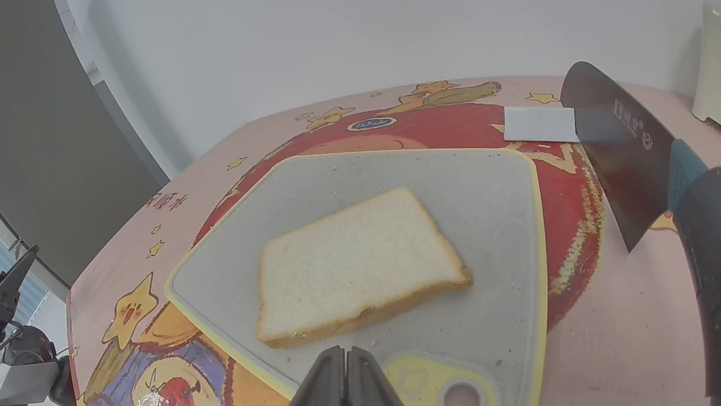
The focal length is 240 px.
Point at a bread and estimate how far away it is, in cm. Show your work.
Pixel: (378, 258)
Edge pixels: (260, 304), (441, 234)
Span in pixels = sqrt((441 - 260)^2 + (304 - 234)^2) = 194 px
True span: about 9.4 cm
Distance = focal length * true span / span in pixels = 240 * 9.4 / 194 = 11.6 cm
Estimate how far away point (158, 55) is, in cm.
48.5
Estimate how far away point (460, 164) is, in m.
0.159
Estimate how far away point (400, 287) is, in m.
0.098
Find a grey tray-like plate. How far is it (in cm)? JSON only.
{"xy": [481, 338], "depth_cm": 8.0}
